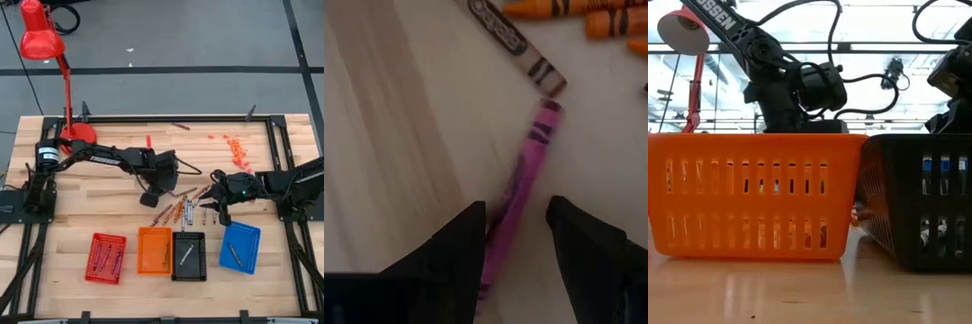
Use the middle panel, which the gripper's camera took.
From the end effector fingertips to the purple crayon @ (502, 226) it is 1.2 cm.
